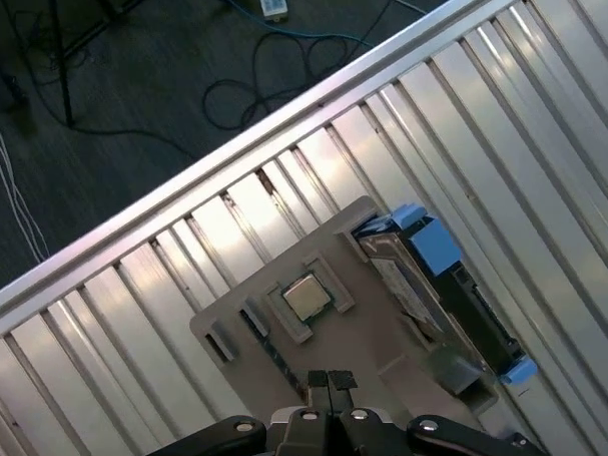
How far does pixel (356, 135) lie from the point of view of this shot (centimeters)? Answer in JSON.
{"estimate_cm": 38.5}
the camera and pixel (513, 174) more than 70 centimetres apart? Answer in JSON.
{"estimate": false}
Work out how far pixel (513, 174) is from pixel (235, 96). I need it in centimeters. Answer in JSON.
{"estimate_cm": 100.7}
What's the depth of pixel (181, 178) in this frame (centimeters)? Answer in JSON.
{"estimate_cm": 37.6}
